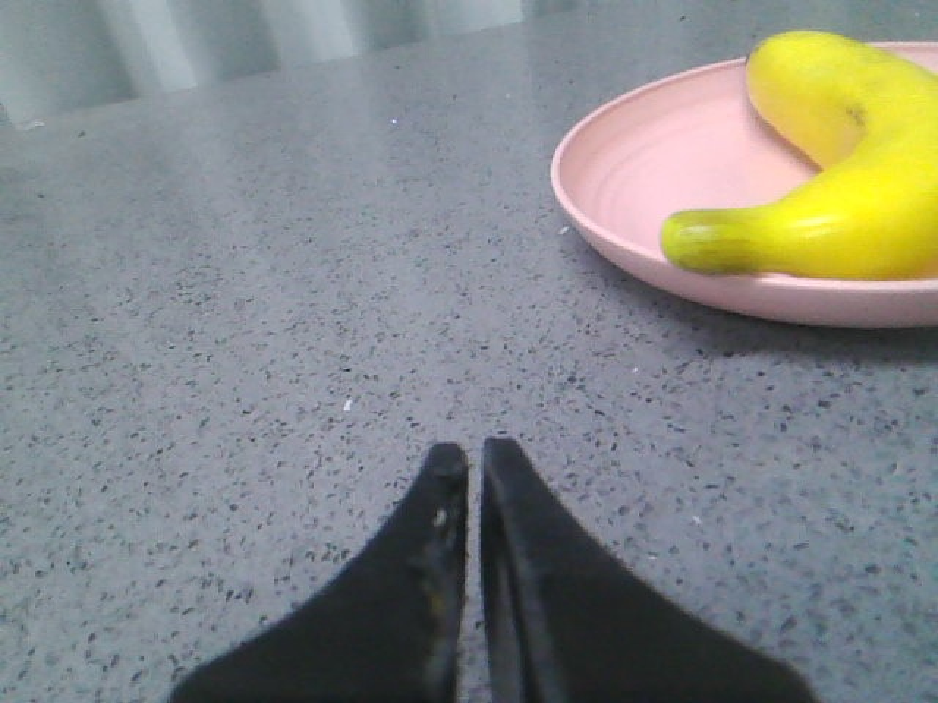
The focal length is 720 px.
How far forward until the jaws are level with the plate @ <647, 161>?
22.3 cm in the pointing direction.

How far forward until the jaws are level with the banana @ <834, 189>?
9.4 cm in the pointing direction.

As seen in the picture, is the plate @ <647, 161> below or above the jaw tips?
In the picture, the plate @ <647, 161> is above the jaw tips.

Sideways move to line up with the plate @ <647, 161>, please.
Around 8.1 cm to the right.

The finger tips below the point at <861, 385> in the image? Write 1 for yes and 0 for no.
1.

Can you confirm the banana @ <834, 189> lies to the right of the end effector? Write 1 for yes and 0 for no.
1

